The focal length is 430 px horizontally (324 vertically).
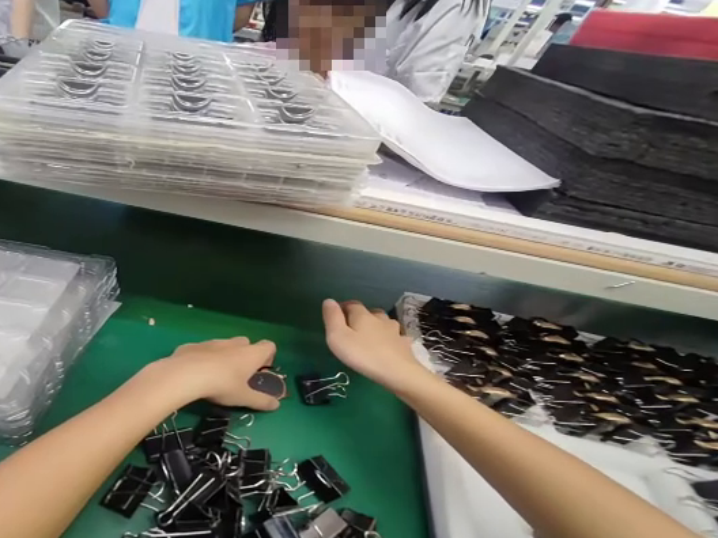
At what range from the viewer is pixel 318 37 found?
0.945m

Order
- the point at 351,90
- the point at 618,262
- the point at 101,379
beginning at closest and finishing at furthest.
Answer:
1. the point at 101,379
2. the point at 618,262
3. the point at 351,90

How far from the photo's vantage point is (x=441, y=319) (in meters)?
0.575

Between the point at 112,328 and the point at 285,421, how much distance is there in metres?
0.225

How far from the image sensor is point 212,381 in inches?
12.51

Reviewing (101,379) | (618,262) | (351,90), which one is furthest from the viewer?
(351,90)

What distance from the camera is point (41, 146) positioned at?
7.91 inches

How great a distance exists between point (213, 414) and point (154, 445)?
64 mm

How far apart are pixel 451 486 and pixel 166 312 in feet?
1.152

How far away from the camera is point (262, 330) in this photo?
51.2cm

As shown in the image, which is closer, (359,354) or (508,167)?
(359,354)

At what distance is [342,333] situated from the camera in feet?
1.401

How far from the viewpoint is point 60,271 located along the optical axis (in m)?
0.394

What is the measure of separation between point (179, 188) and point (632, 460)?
0.544 metres

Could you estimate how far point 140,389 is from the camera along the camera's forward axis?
0.902ft

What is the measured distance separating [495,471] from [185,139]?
34.9 centimetres

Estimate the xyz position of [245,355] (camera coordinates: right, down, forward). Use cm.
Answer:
(-9.7, 10.2, 36.9)

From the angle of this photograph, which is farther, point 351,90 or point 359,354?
point 351,90

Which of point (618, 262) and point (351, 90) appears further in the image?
point (351, 90)

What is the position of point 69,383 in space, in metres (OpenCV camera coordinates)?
(-0.256, 0.140, 0.327)

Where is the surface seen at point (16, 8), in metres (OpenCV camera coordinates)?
(-0.919, -0.981, 0.996)

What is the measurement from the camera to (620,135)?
38.8cm

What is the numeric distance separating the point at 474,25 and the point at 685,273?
39.32 inches
